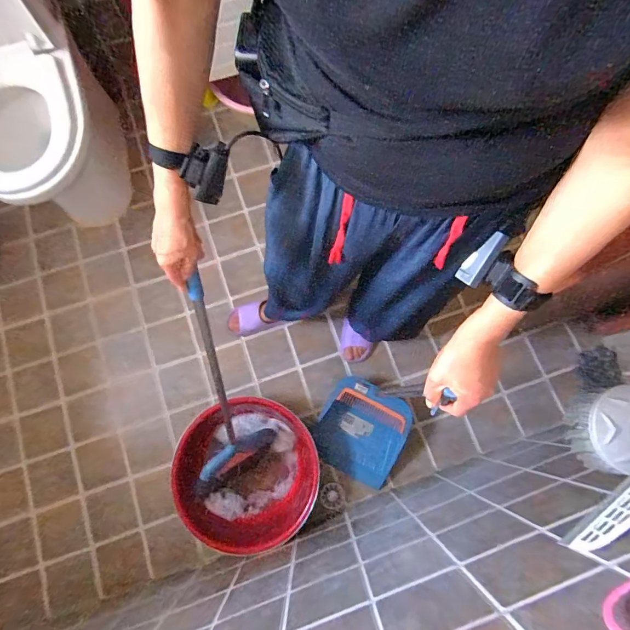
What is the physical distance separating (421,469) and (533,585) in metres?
0.693

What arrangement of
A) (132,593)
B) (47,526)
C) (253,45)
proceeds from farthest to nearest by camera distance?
(47,526), (132,593), (253,45)

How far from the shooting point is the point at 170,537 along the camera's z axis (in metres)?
1.100

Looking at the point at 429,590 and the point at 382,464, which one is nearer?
the point at 429,590

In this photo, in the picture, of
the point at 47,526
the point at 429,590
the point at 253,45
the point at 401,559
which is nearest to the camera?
the point at 253,45

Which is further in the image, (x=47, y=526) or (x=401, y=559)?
(x=47, y=526)

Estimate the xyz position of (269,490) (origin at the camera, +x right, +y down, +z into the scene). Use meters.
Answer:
(-0.130, 0.503, 1.112)

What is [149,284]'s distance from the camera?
4.125ft

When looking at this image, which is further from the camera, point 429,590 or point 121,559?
point 121,559

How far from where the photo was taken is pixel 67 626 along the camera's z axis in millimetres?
946

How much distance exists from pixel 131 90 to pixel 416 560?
5.397ft

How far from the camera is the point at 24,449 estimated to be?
1155 millimetres

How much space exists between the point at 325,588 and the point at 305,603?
0.044m

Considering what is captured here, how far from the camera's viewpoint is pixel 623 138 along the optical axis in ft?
0.966

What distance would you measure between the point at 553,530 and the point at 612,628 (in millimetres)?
235

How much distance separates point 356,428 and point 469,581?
2.050 feet

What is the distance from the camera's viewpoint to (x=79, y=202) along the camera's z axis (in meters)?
1.282

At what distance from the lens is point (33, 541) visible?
1.112 meters

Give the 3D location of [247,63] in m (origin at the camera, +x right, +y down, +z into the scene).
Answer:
(-0.067, -0.251, 0.385)

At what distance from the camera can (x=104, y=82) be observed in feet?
4.272

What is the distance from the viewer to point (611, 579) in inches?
17.64

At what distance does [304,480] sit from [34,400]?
2.868ft

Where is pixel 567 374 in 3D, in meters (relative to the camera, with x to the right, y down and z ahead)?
(0.750, 0.178, 1.147)
